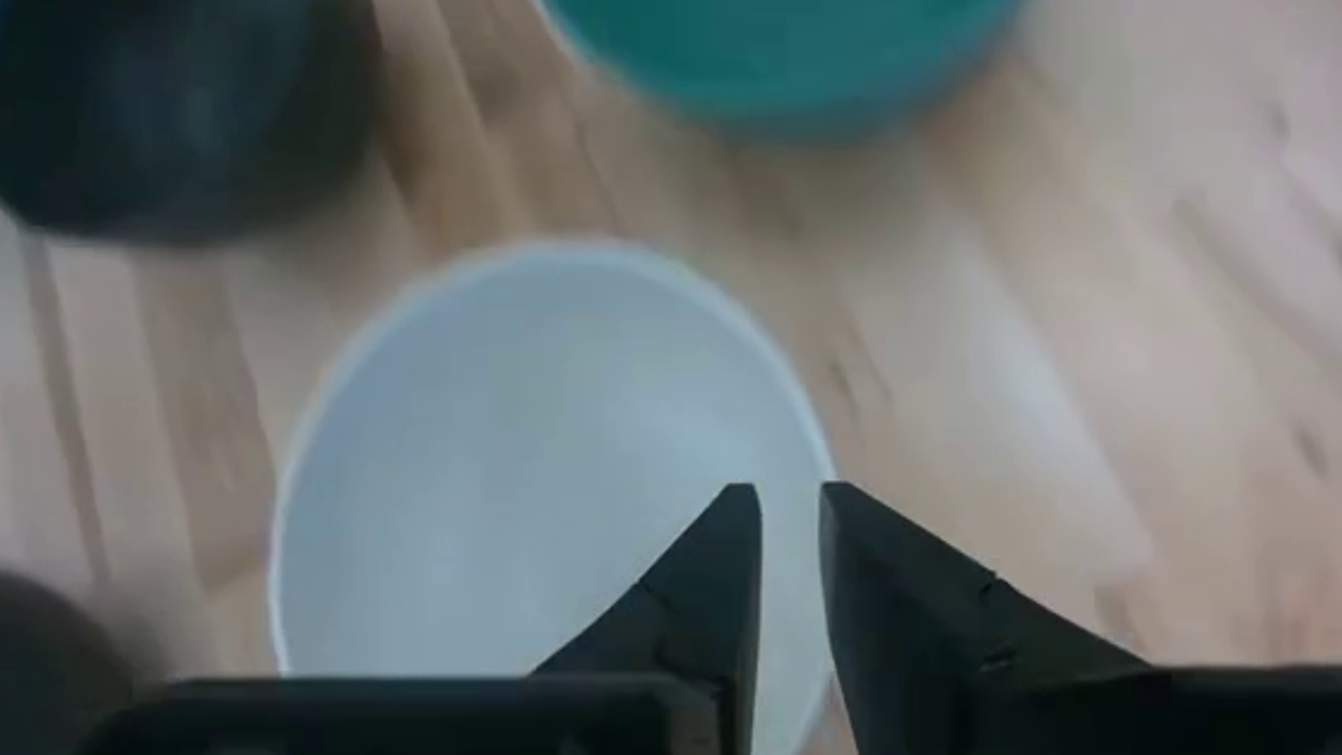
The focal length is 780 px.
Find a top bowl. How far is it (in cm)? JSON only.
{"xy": [787, 34], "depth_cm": 26.0}
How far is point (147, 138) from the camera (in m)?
0.304
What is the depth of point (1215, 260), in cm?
21.4
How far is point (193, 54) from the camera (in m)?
0.313
